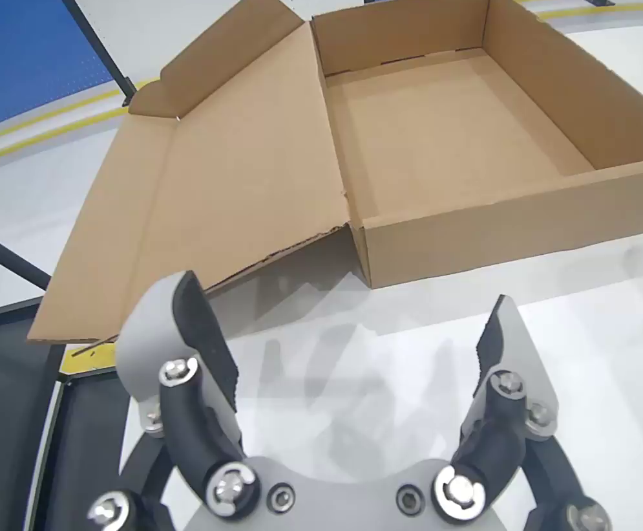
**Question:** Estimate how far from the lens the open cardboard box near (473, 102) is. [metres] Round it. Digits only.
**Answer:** 0.32

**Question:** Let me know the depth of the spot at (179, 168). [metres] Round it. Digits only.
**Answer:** 0.36

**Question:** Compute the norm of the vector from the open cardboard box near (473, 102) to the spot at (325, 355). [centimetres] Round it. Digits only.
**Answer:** 30

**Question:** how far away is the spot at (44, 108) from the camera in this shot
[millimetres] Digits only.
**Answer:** 1996

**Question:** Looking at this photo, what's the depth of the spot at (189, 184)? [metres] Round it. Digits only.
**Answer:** 0.33

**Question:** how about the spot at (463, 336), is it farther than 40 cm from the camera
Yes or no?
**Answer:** no

